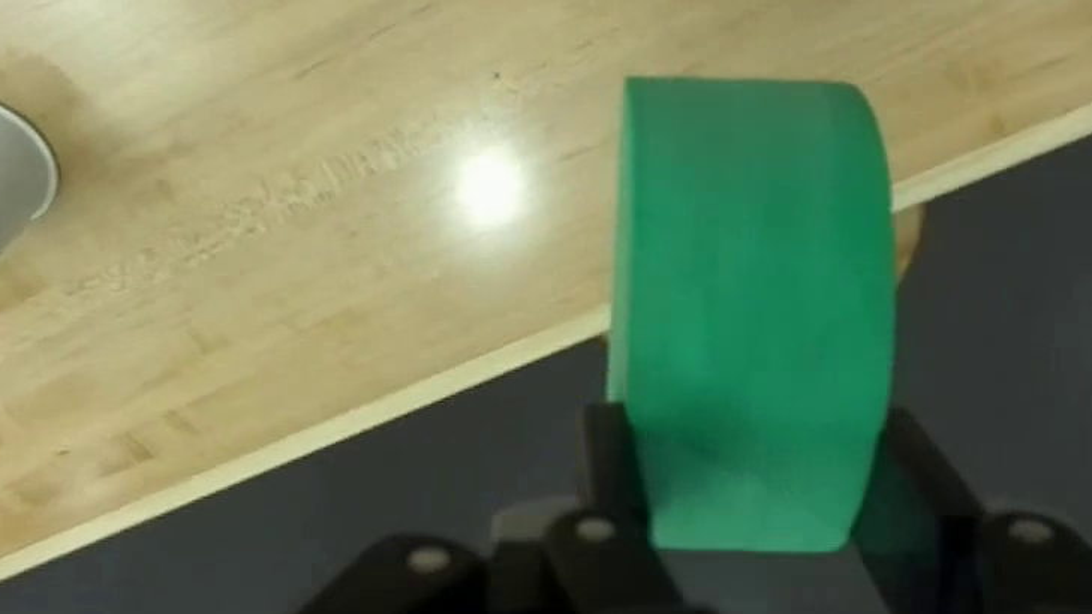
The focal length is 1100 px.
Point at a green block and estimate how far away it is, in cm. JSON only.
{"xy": [754, 289], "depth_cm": 15.5}
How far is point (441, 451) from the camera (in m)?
2.168
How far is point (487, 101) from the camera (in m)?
0.573
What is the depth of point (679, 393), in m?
0.154
